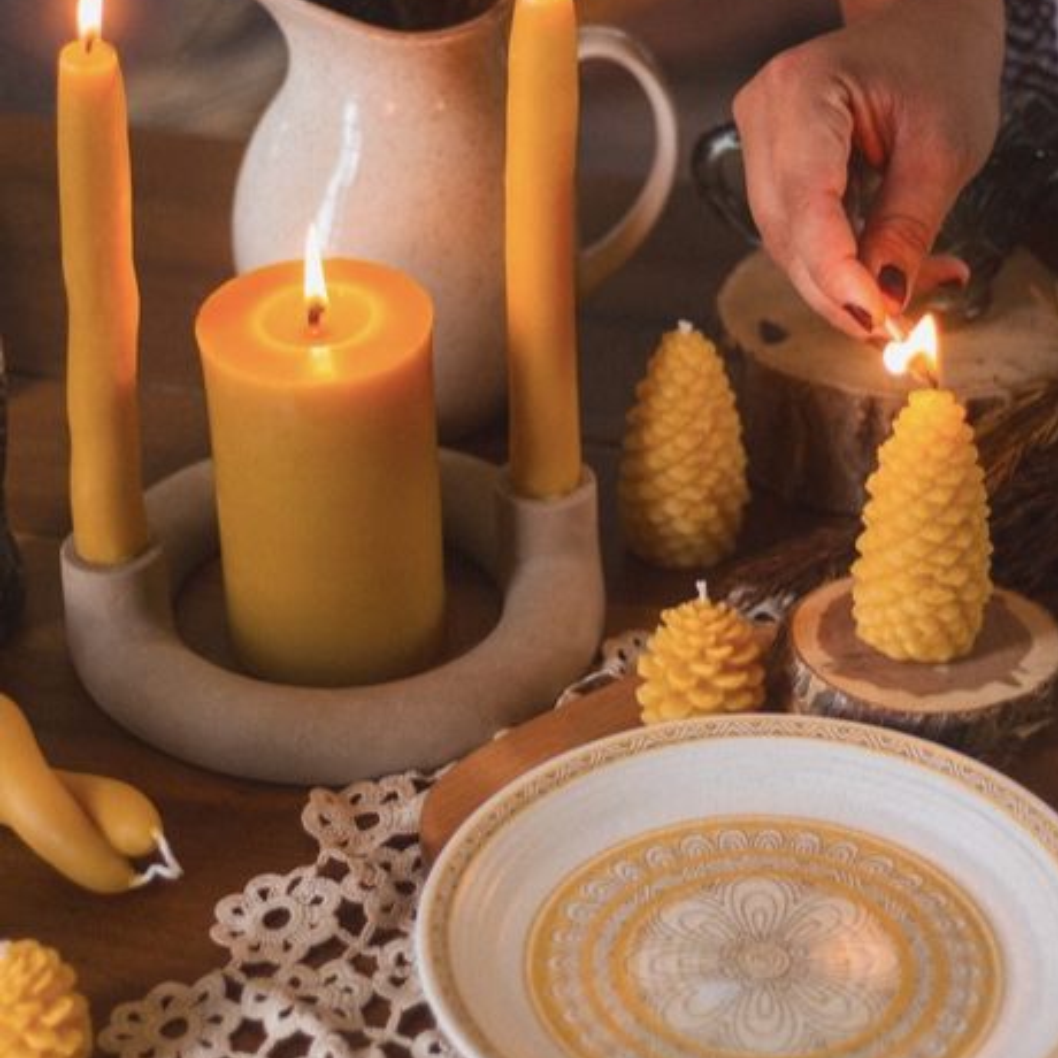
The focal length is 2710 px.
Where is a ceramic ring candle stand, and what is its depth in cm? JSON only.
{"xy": [341, 716], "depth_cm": 88.6}
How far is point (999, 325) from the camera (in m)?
1.081
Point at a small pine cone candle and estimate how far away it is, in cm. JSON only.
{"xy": [923, 537], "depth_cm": 85.4}
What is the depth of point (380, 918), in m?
0.834
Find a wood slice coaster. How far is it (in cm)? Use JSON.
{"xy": [849, 382], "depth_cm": 103.2}
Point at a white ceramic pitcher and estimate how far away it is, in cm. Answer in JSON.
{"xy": [419, 171], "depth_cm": 100.6}
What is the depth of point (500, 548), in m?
0.972
